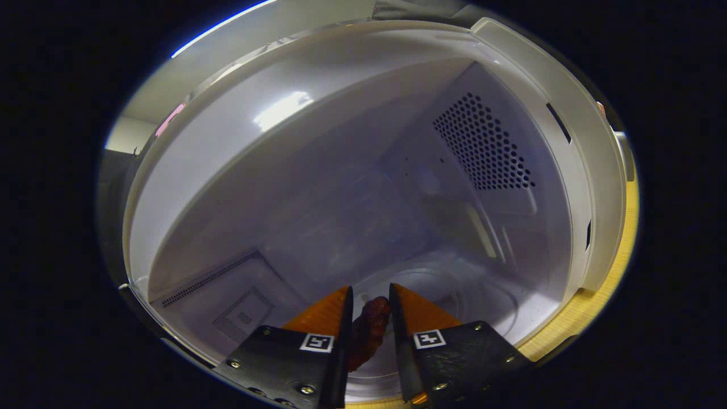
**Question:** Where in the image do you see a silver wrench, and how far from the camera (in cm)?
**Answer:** I can't tell, because I don't see any silver wrench.

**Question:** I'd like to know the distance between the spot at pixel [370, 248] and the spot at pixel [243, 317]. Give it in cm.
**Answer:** 21.6 cm

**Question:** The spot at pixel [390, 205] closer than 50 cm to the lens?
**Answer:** yes

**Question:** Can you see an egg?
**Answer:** no

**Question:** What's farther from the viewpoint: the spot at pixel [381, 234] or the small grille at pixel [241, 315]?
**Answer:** the spot at pixel [381, 234]

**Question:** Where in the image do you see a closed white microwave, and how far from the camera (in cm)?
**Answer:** I can't answer that: there isn't a closed white microwave in the photo.

